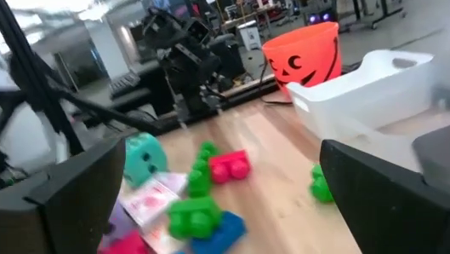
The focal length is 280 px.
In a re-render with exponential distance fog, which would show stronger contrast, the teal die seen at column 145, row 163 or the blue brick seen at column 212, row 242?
the blue brick
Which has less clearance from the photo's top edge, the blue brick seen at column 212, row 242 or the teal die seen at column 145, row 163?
the teal die
